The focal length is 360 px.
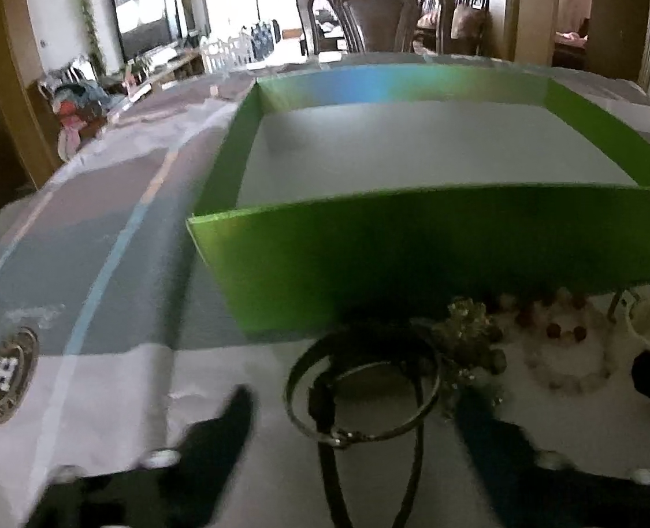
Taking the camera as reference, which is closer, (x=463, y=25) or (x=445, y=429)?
(x=445, y=429)

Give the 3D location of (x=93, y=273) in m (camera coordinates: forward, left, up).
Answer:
(0.227, 0.175, -0.003)

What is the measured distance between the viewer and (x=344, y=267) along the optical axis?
14.0 centimetres

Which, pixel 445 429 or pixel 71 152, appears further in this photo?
pixel 71 152

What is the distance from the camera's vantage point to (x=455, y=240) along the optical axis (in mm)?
133

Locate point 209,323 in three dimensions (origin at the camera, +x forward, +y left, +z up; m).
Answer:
(0.181, 0.062, -0.031)

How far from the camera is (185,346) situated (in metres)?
0.171

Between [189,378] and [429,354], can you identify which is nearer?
[429,354]

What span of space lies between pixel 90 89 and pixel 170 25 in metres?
2.553

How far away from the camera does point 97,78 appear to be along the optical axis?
106.47 inches

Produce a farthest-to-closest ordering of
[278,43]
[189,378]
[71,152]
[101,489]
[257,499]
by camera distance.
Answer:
[278,43] → [71,152] → [189,378] → [257,499] → [101,489]

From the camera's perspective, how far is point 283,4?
14.594 ft

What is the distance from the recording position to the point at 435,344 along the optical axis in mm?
139

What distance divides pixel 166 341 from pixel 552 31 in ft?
8.253

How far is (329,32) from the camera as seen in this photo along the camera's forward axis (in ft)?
10.770

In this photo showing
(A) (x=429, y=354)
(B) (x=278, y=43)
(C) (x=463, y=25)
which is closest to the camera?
(A) (x=429, y=354)

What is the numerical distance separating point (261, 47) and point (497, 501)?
5186 millimetres

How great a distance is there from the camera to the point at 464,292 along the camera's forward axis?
15.4cm

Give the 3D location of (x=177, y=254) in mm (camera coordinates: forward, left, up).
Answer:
(223, 99, 8)

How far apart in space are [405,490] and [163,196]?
287mm

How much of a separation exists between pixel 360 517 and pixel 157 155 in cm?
39.7

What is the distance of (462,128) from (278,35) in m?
5.712

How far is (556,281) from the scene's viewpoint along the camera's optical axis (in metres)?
0.154
